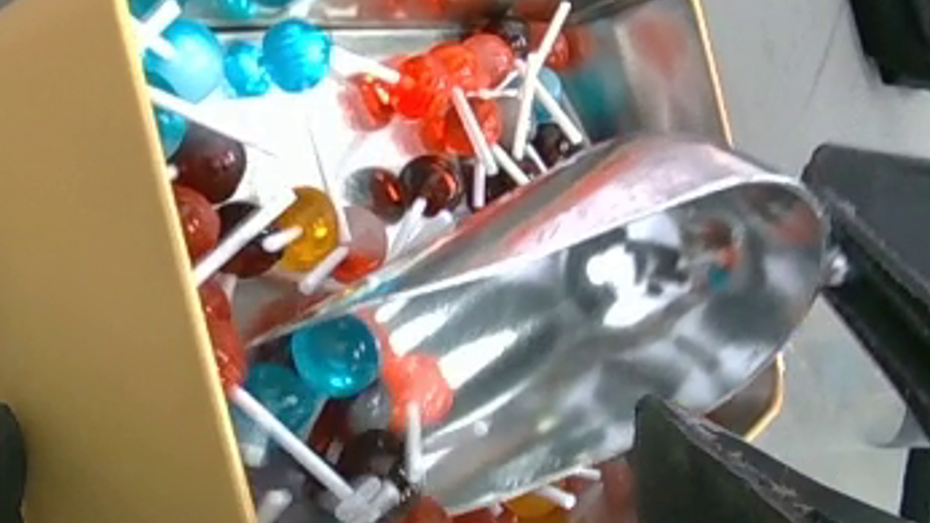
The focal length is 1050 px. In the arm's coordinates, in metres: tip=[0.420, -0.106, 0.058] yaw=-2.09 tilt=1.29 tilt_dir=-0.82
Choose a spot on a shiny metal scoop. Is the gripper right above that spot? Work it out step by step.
Shiny metal scoop: pixel (657, 266)
Going straight down, the gripper lands at: (259, 439)
Gap right in the image ≈ 0.046 m
Gap up in the image ≈ 0.027 m
Image right, in the arm's axes = (cos(yaw), sin(yaw)) = (cos(-2.09), sin(-2.09)) = (-0.496, -0.868)
Image up, in the arm's axes = (-sin(yaw), cos(yaw)) = (0.868, -0.496)
Move = gap right × image right + gap up × image up = 0.046 × (-0.496, -0.868) + 0.027 × (0.868, -0.496) = (0.001, -0.053) m
Target = tip + move = (0.420, -0.106) + (0.001, -0.053) = (0.421, -0.159) m
Length of the move = √(0.001² + (-0.053)²) = 0.053 m
Lined up (within 0.02 m)? 0.053 ≥ 0.02, so no
